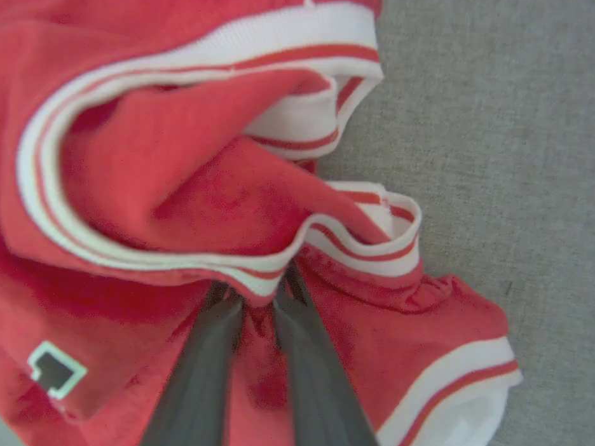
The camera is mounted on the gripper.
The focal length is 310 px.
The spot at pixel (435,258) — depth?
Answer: 12.6 centimeters
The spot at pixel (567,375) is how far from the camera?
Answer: 12.8 centimeters
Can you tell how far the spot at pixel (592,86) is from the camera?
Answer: 11.6 centimeters
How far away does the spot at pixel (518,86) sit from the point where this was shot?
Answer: 11.8 centimeters
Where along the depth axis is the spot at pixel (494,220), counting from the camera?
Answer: 12.3 centimeters
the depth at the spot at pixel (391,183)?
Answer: 12.4 centimeters
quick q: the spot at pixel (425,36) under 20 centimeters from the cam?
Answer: yep
